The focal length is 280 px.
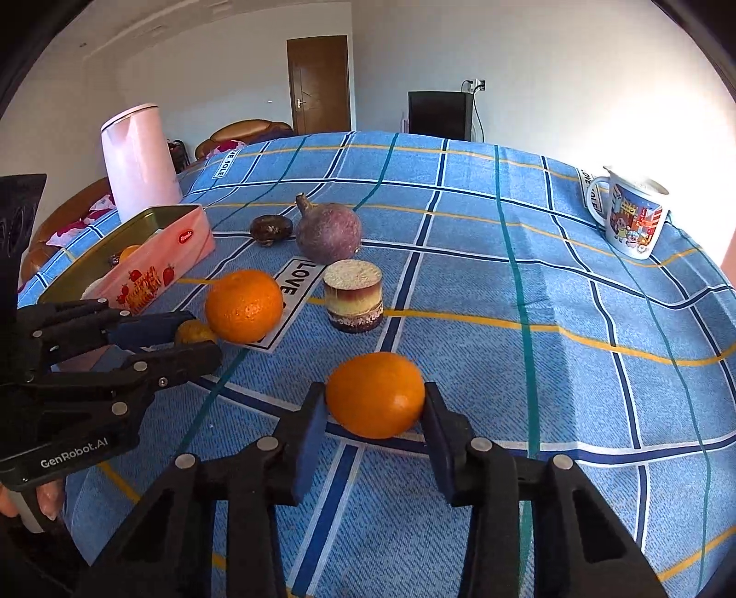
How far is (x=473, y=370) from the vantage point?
0.444ft

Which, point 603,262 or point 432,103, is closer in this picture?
point 603,262

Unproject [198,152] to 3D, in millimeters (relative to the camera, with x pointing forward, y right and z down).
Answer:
(2804, -2329, -2218)

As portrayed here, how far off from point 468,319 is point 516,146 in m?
1.468

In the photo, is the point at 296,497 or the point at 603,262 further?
the point at 603,262

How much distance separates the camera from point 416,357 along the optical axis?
0.144m

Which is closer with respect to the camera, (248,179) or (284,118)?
(248,179)

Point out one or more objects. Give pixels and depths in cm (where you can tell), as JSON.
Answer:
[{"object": "smaller orange", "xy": [375, 391], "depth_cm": 9.8}, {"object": "pink kettle", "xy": [138, 161]}, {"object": "printed mug", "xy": [633, 216]}]

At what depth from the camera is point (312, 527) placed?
85 mm

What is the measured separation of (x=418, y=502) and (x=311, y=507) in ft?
0.138

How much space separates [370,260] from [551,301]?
137 millimetres

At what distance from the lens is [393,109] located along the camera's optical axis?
2.325 m

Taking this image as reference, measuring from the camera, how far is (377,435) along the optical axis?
0.101 metres

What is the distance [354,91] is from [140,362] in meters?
4.658

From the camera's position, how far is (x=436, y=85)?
152.9cm

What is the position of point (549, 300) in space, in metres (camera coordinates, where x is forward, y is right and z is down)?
(0.167, 0.122, -0.012)

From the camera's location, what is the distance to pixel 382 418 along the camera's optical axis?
0.097m

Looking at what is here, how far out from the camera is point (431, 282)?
0.620ft
